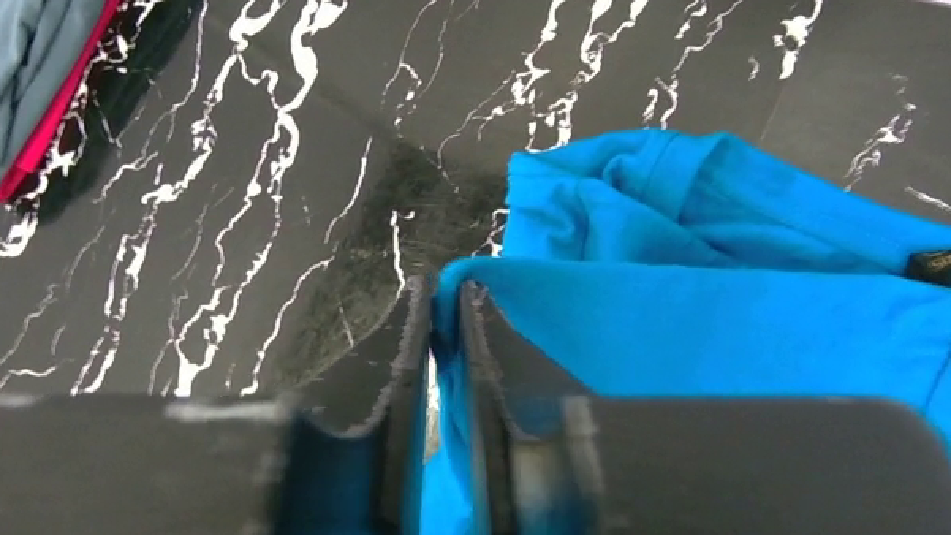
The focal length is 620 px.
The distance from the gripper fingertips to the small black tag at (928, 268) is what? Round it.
about 17 cm

